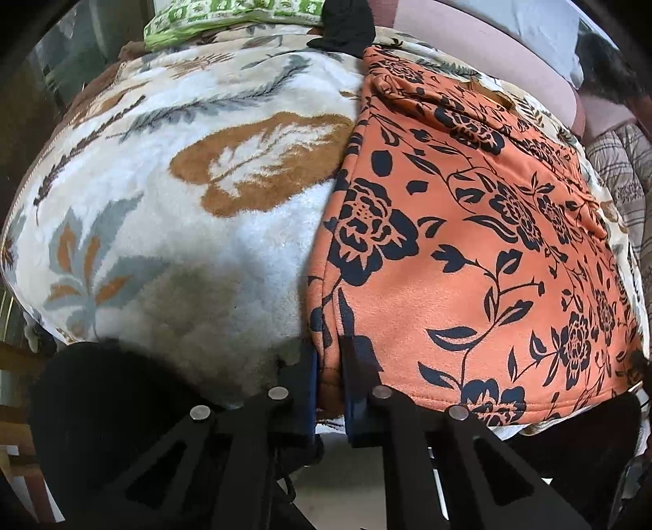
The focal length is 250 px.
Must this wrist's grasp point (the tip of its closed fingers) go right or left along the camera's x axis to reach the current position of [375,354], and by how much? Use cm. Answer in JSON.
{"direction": "right", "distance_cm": 2.5}

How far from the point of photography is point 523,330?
0.127m

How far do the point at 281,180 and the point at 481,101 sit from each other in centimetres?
38.1

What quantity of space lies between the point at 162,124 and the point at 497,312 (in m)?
0.330

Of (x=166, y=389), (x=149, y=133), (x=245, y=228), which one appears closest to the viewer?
(x=166, y=389)

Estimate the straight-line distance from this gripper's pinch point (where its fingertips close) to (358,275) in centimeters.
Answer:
4.2

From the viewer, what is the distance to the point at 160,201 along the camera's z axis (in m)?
0.140

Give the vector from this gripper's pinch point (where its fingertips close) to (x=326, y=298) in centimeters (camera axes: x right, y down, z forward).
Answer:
(0.1, -2.6, -0.5)

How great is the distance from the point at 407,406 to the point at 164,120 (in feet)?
0.992

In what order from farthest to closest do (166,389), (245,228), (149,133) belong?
1. (149,133)
2. (245,228)
3. (166,389)

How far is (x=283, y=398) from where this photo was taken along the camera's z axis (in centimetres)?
7.3

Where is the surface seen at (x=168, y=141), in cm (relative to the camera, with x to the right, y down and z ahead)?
(-13.9, -12.3, 16.5)

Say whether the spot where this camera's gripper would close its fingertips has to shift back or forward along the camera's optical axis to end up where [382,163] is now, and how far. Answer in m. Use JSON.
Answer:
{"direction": "forward", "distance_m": 0.040}

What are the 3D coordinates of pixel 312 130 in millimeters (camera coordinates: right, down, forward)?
(-10, -123, 179)

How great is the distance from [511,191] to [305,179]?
0.194 m

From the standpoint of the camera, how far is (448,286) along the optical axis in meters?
0.135

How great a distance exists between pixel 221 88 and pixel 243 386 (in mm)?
309

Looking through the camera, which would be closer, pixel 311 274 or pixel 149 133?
pixel 311 274

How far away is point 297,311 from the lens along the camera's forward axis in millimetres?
128

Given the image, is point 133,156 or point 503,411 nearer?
point 503,411

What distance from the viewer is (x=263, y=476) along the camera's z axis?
0.044 meters

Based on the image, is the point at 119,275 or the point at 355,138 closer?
the point at 119,275

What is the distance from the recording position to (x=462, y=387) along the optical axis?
0.116m

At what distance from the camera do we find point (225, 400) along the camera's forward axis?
11.2 centimetres

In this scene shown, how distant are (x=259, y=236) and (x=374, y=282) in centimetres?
6.9

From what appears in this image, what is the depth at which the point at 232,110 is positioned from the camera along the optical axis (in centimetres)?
18.9

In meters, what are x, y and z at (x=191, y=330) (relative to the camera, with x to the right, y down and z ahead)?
(-0.072, 0.027, 0.119)
